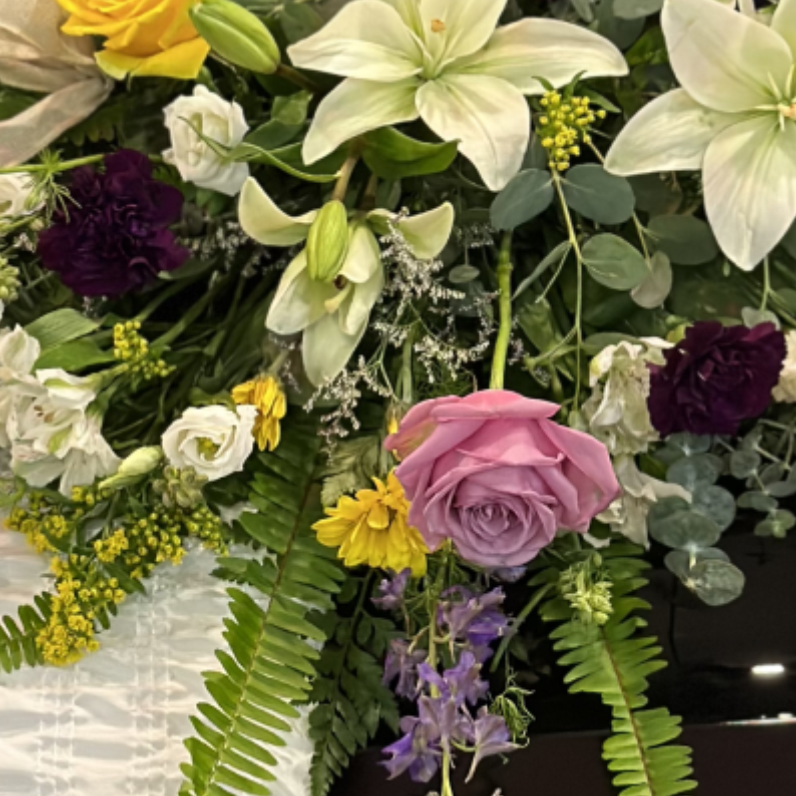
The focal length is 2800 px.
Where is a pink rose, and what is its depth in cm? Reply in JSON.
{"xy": [498, 476], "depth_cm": 128.3}
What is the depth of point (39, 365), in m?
1.372
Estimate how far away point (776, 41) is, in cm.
137.1
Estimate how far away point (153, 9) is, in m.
1.404
